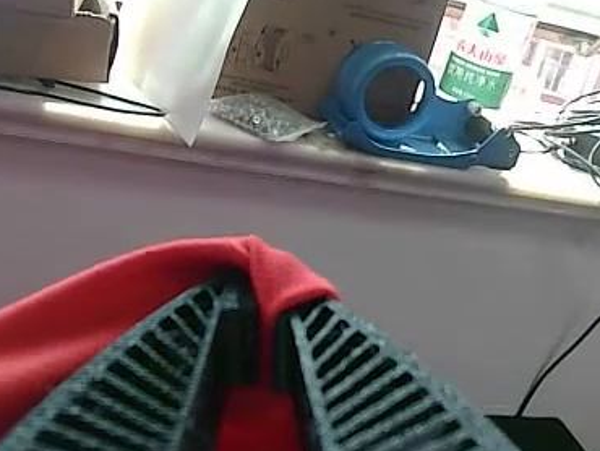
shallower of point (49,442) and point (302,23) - Point (49,442)
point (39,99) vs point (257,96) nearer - Point (39,99)
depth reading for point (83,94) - 22 inches
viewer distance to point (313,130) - 24 inches
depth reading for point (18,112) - 20 inches
